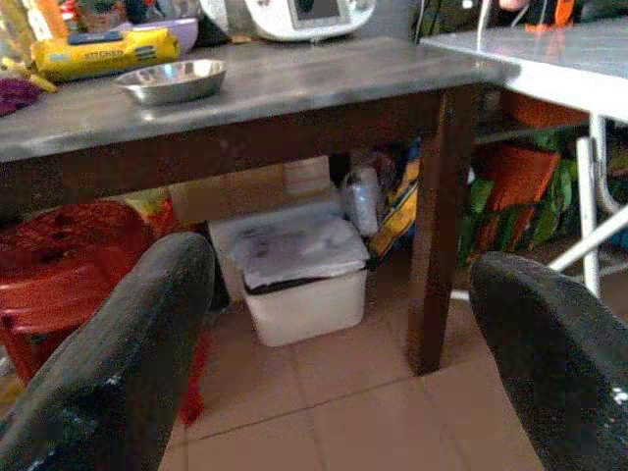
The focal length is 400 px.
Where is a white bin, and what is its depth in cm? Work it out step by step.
Pixel: (324, 306)
Edges: (254, 321), (364, 298)
Size in the image = sqrt((364 - 254)^2 + (321 - 298)^2) = 112 px
Physical size: about 28.8 cm
Distance = focal length * physical size / size in the image = 400 * 28.8 / 112 = 102.9 cm
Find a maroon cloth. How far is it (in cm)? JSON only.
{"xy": [18, 93], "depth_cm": 58.2}
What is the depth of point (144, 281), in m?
0.075
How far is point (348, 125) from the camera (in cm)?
54.4
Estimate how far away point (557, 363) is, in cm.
6.9
